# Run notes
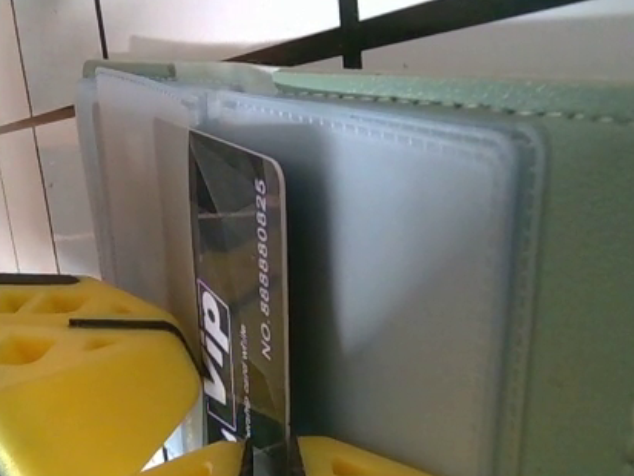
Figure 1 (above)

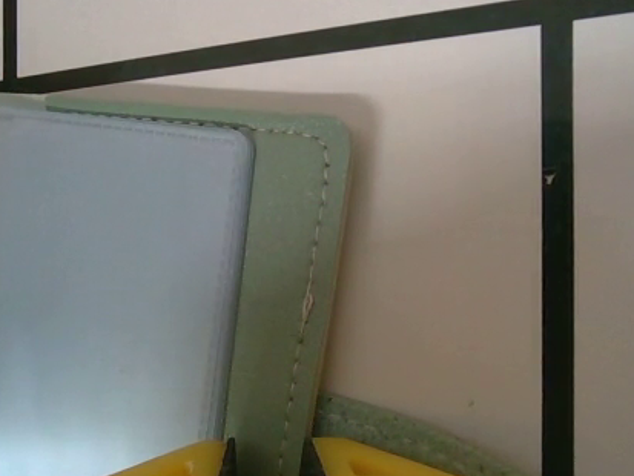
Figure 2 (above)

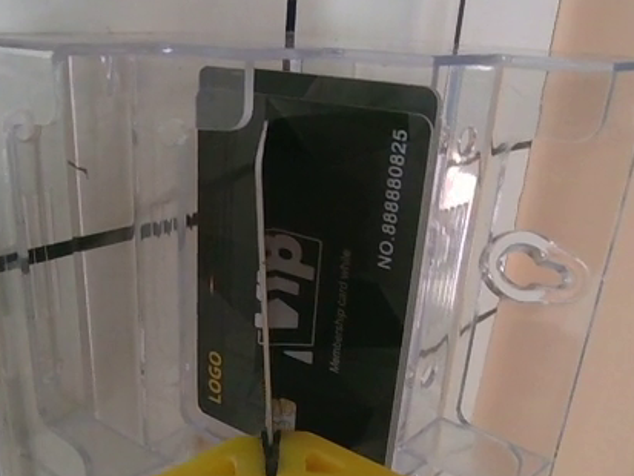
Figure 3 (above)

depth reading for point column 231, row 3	16cm
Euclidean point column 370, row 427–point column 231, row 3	11cm
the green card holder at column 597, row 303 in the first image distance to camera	6cm
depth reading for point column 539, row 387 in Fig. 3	41cm
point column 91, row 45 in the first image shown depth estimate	17cm
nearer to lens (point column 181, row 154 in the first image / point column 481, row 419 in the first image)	point column 481, row 419 in the first image
